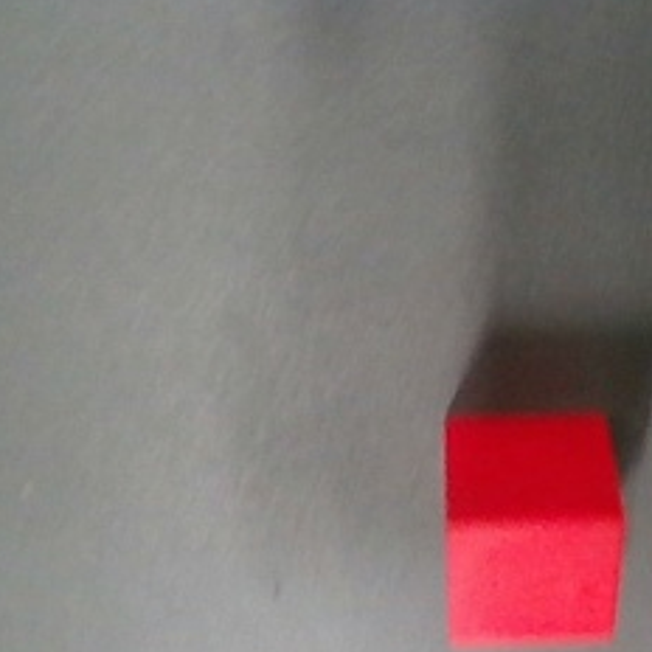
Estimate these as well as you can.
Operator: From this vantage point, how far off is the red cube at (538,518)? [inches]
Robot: approx. 8.1 inches
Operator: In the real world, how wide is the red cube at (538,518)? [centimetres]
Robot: approx. 3.3 centimetres
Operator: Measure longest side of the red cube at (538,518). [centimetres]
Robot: approx. 4.8 centimetres
